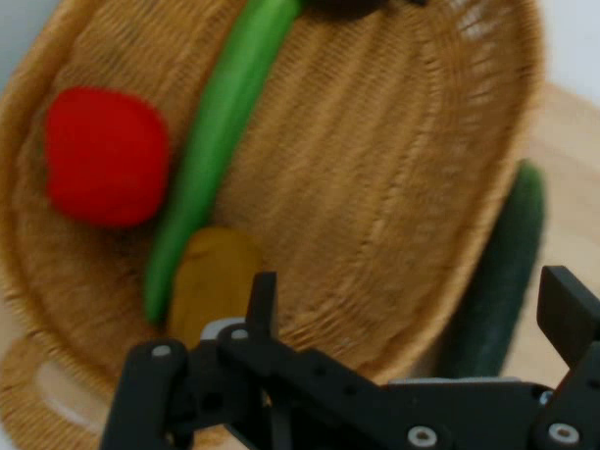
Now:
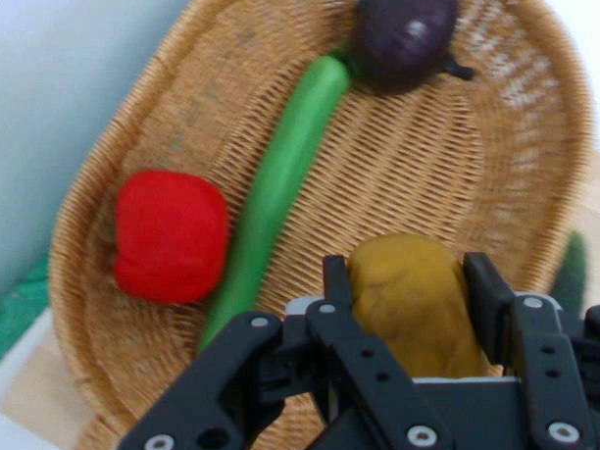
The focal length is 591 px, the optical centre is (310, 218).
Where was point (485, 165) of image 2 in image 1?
[443, 96]
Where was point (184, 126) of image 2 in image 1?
[125, 46]
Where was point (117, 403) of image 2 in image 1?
[51, 324]
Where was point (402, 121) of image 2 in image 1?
[359, 47]
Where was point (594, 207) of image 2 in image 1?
[551, 142]
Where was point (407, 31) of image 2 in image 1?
out of view
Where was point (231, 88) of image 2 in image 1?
[179, 7]
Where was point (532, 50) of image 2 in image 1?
out of view
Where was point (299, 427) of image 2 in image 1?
hidden
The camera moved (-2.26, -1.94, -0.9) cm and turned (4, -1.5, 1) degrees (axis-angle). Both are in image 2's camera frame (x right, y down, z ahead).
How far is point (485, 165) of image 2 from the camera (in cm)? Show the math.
Same point in image 1: (443, 96)
Lens distortion: small
With the camera's turn undone = (443, 96) rotated by (-4, 1.5, -1) degrees = (456, 135)
Disparity in y = 135 − 165 = -30 px
Pixels from centre = 135 − 218 = -83 px
Depth = (focal length × move down − pixels from centre × move ahead) / disparity = (591 × (-1.94) − (-83) × (-0.9)) / (-30) = (-1146.54 − 74.7) / (-30) = -1221.24 / (-30) = 40.7 cm
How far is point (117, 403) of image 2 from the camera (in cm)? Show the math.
Same point in image 1: (51, 324)
Lens distortion: small
With the camera's turn undone = (51, 324) rotated by (-4, 1.5, -1) degrees = (68, 370)
Disparity in x = 68 − 117 = -49 px
Pixels from centre = 68 − 310 = -242 px
Depth = (focal length × move right − pixels from centre × move ahead) / disparity = (591 × (-2.26) − (-242) × (-0.9)) / (-49) = (-1335.66 − 217.8) / (-49) = -1553.46 / (-49) = 31.7 cm
